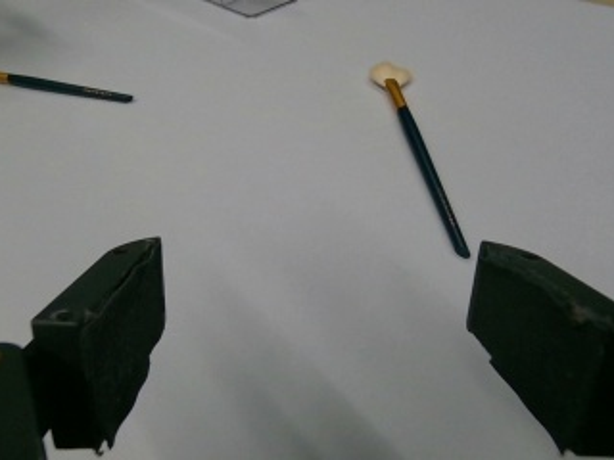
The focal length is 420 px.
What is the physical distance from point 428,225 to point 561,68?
0.178 metres

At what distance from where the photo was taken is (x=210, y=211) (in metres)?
0.202

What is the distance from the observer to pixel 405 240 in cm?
18.5

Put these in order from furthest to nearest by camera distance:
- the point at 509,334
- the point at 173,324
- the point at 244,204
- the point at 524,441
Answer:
the point at 244,204 → the point at 173,324 → the point at 524,441 → the point at 509,334

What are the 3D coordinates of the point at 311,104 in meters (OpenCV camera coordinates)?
(0.003, -0.079, 0.264)

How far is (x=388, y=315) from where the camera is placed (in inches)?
6.34

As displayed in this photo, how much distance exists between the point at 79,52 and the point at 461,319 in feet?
1.180

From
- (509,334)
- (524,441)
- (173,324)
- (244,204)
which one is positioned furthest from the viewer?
(244,204)

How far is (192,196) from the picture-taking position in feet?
0.690

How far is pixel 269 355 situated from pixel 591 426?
10.1 centimetres

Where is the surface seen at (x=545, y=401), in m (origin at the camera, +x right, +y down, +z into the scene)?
(0.043, 0.031, 0.078)

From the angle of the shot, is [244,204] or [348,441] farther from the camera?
[244,204]

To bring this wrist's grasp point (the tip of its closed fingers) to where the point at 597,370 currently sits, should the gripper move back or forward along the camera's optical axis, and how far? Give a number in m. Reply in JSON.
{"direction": "back", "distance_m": 0.045}

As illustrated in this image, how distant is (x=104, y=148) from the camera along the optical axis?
9.59 inches

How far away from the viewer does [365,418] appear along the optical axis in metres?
0.136

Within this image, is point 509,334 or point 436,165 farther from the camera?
point 436,165

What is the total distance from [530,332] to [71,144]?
0.856 feet

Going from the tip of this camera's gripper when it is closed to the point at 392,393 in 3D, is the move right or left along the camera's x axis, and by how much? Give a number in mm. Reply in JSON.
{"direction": "right", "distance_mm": 28}

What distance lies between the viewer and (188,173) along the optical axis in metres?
0.223

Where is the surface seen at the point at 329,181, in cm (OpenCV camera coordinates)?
(1.1, -2.5, 21.4)

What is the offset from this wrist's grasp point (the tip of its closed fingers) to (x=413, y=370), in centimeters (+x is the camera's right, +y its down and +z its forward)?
(3.6, 4.2, 3.4)

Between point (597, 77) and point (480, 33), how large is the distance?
8.8cm

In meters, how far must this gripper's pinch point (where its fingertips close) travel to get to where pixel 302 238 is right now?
0.076

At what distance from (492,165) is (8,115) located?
31.1 cm

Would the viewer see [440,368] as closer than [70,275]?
Yes

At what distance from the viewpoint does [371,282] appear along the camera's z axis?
0.171 metres

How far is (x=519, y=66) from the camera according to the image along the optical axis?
287 millimetres
